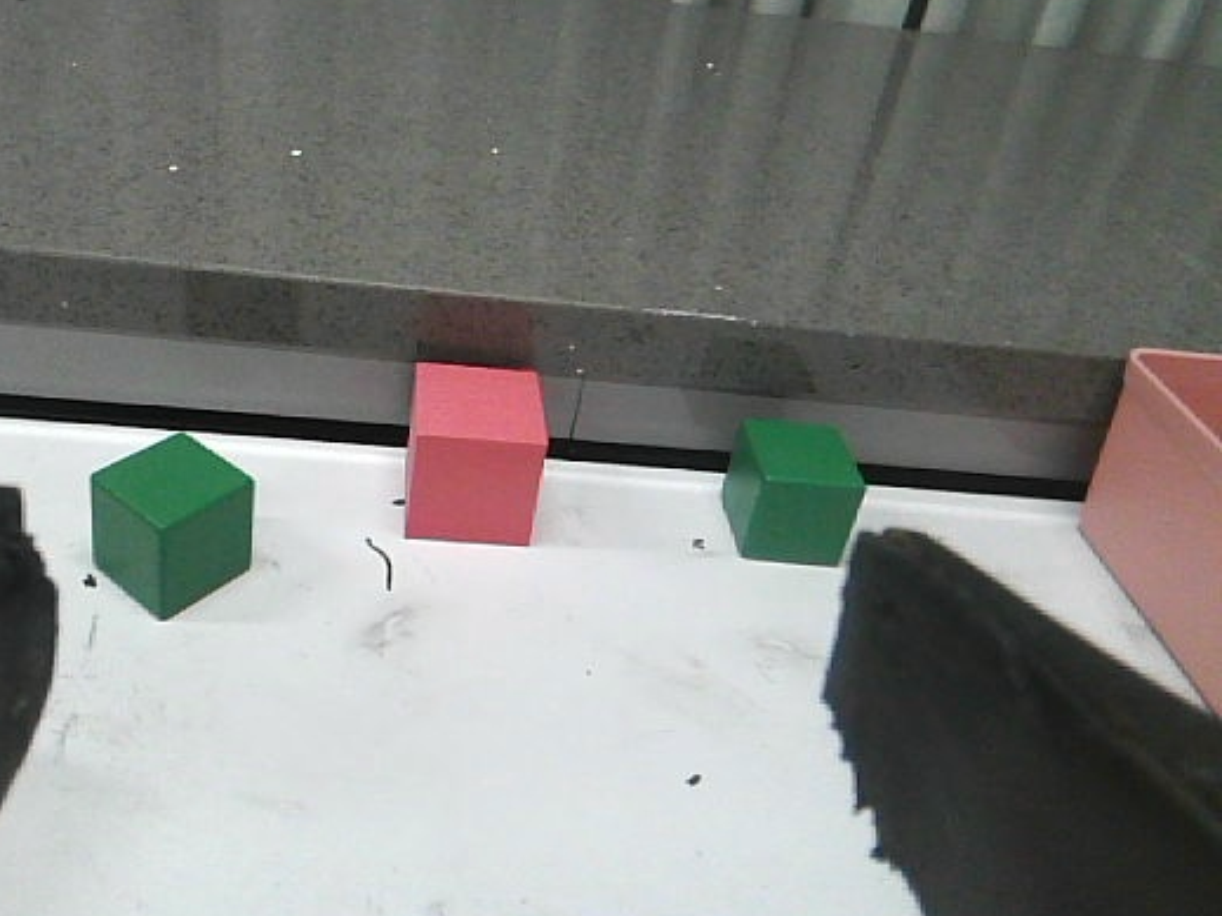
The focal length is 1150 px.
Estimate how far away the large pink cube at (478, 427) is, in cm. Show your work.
Real size ≈ 8.1 cm
Opposite edges: (471, 539), (483, 367)
Size in the image = √((483 - 471)² + (539 - 367)²) = 172 px
Depth = focal length · real size / size in the image = 1150 · 8.1 / 172 = 54.2 cm
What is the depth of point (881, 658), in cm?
9.9
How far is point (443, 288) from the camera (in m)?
0.556
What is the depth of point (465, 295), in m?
0.555
